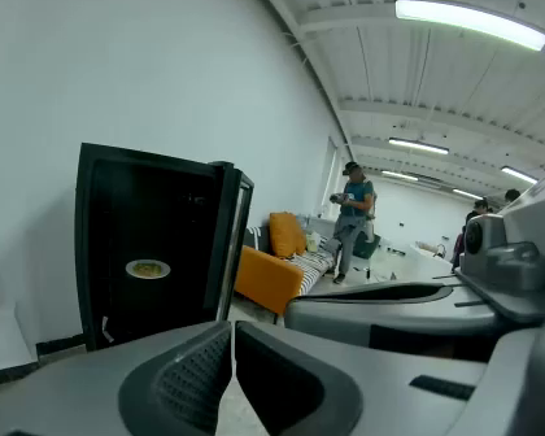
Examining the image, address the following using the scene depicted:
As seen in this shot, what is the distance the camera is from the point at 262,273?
63.76 inches

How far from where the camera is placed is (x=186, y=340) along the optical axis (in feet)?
0.24

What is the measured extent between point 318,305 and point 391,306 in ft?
0.12

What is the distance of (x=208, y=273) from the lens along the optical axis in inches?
21.20

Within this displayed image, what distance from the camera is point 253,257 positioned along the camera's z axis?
1.64m

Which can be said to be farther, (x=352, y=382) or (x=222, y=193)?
(x=222, y=193)

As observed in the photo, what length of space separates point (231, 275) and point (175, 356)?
91.3cm

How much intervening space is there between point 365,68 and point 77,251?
3.51m

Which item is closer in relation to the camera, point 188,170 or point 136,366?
point 136,366

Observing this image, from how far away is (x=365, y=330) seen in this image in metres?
0.08

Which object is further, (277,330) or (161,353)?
(277,330)

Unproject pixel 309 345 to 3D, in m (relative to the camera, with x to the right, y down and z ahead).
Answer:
(0.018, 0.054, 0.076)

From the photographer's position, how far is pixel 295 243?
2.40 metres

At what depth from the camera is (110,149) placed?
358 millimetres

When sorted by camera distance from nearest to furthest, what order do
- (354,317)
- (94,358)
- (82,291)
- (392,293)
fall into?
1. (94,358)
2. (354,317)
3. (392,293)
4. (82,291)

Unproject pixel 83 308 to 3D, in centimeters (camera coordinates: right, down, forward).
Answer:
(-52.4, 25.7, 36.3)

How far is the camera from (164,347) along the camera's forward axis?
2.55 inches

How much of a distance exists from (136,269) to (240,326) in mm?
662

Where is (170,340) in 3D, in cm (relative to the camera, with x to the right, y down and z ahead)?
(-4.4, 5.6, 7.1)

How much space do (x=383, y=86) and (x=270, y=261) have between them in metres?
3.19

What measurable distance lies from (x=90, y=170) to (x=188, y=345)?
1.660 ft

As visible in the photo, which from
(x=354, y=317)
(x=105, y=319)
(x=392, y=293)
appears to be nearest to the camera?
(x=354, y=317)

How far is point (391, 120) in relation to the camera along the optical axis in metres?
3.61
